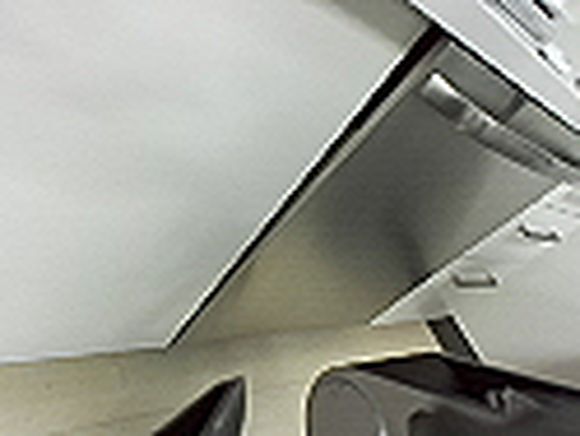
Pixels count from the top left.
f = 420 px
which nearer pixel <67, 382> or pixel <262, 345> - Pixel <67, 382>
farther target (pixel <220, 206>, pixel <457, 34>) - Pixel <220, 206>
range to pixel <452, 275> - 1172 mm
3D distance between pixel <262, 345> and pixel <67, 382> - 456 mm
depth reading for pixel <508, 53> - 469 mm
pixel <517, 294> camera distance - 1365 mm
